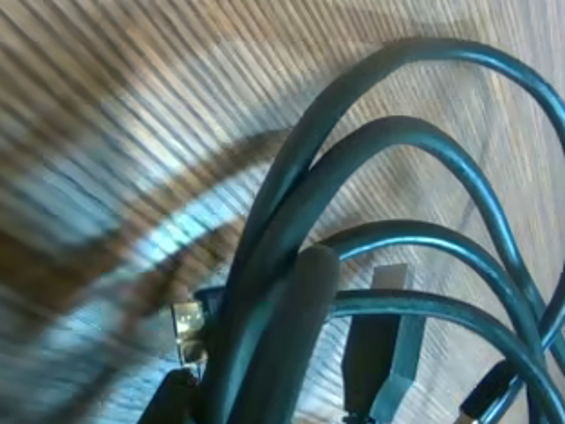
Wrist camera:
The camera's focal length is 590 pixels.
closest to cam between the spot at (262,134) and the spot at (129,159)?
Looks like the spot at (129,159).
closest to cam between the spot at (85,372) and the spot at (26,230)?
Looks like the spot at (26,230).
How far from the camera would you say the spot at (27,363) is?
I'd estimate 95 millimetres.
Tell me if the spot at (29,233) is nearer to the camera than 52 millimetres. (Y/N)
N
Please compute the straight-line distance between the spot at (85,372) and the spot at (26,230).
That's roughly 34 millimetres.
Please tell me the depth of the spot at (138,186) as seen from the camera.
99 millimetres from the camera.
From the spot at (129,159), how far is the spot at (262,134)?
Just about 32 millimetres.
